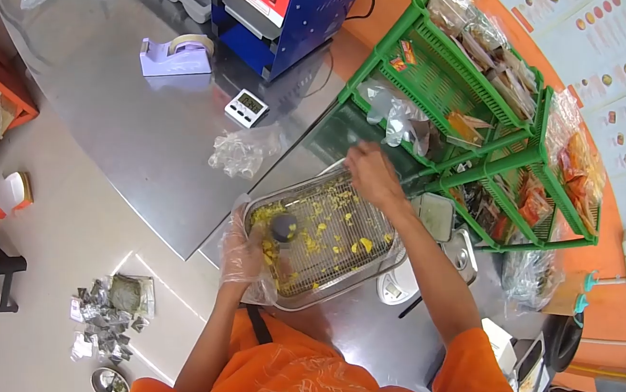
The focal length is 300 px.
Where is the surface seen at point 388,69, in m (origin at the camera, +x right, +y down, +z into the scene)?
(0.142, -0.231, 0.498)

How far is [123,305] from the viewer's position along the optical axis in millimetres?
1126

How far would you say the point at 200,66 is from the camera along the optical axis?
0.561 metres

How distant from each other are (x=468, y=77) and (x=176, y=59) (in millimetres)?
565

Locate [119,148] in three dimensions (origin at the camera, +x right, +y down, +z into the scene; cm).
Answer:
(-41.6, -10.2, 53.4)

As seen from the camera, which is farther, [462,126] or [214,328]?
[462,126]

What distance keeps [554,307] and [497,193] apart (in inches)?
24.99

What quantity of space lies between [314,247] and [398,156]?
323 millimetres

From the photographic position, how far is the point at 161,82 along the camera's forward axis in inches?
23.73

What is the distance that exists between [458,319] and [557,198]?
304 mm

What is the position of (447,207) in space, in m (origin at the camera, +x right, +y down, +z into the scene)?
(0.315, 0.028, 0.639)

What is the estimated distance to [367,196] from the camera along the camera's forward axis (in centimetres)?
48.9

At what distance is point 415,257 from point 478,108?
40.0 centimetres

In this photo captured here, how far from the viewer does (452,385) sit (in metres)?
0.285

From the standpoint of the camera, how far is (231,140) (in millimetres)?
550

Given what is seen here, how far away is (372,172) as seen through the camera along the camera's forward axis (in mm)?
481

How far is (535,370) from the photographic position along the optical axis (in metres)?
0.735

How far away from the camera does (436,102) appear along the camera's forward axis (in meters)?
0.556

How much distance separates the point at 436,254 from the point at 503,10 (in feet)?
1.838
